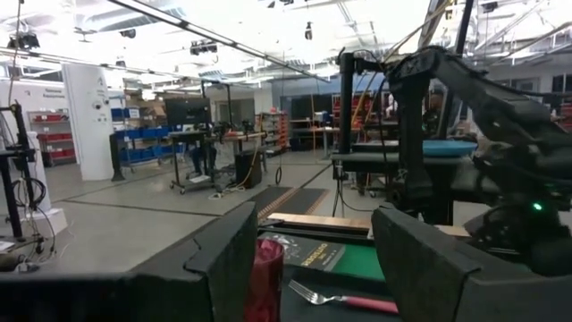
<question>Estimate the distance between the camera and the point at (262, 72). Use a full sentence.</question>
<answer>Along the camera's viewing axis, the point at (262, 72) is 19.4 feet out.</answer>
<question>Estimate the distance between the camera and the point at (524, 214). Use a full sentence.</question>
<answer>Along the camera's viewing axis, the point at (524, 214) is 1.3 feet out.</answer>
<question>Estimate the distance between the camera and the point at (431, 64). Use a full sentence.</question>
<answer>Along the camera's viewing axis, the point at (431, 64) is 1.7 feet out.</answer>
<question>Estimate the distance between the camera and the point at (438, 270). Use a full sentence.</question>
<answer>Along the camera's viewing axis, the point at (438, 270) is 0.2 feet out.</answer>
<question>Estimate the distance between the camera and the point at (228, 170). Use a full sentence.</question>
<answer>Along the camera's viewing axis, the point at (228, 170) is 16.2 feet out.</answer>
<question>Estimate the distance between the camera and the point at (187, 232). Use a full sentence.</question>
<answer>Along the camera's viewing axis, the point at (187, 232) is 9.8 feet out.</answer>
